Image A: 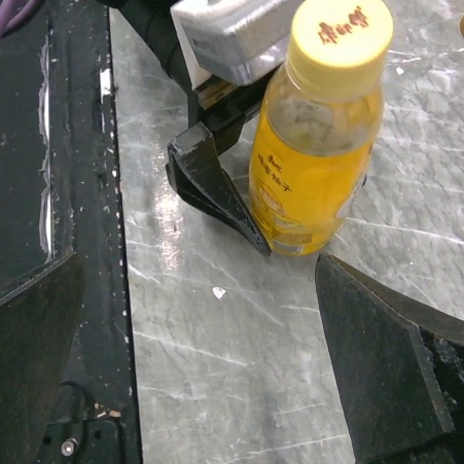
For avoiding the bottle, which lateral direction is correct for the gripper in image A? left
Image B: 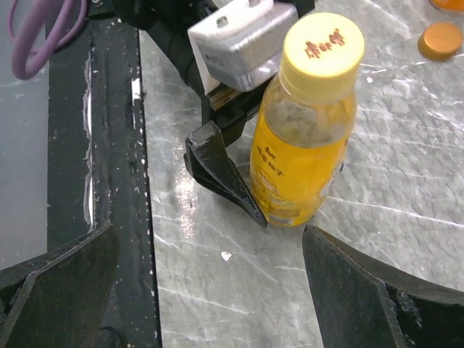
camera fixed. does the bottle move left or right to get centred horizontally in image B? left
